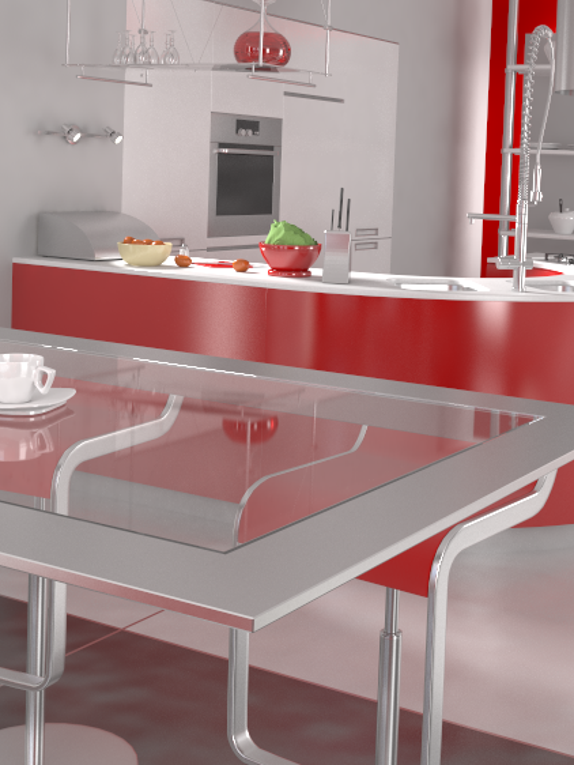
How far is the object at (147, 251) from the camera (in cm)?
457.8
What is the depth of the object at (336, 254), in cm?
421.4
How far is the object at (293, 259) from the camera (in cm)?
438.7
